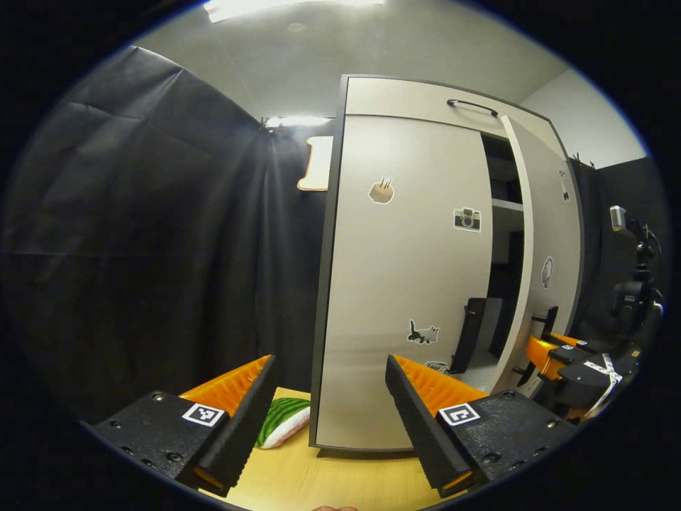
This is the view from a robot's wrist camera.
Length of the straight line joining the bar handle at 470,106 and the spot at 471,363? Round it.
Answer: 0.72 m or so.
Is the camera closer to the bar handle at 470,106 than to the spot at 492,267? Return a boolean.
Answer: True
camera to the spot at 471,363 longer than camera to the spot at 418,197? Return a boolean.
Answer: True
